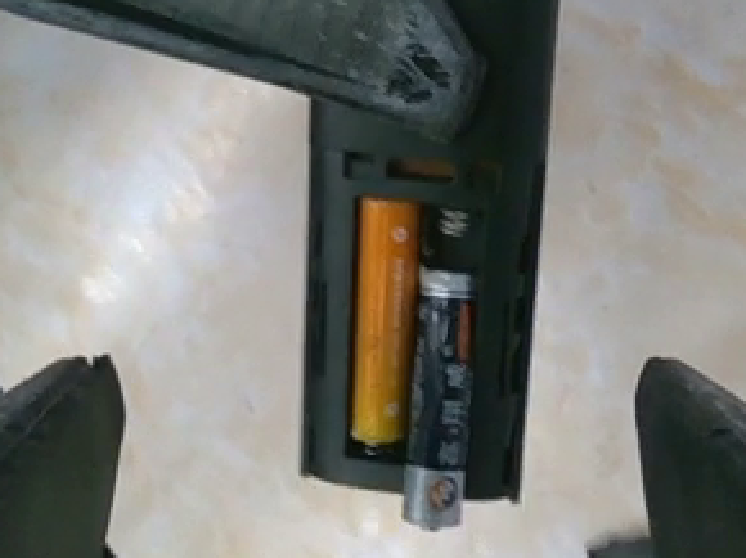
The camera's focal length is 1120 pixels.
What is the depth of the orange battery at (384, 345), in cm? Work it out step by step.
True size: about 4.2 cm
Endpoints: (380, 446), (390, 202)
Size in pixels = sqrt((390 - 380)^2 + (446 - 202)^2) = 244 px
Depth = focal length * true size / size in pixels = 1120 * 4.2 / 244 = 19.3 cm
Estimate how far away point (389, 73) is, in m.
0.165
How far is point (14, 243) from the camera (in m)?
0.442
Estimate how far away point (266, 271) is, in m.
0.413
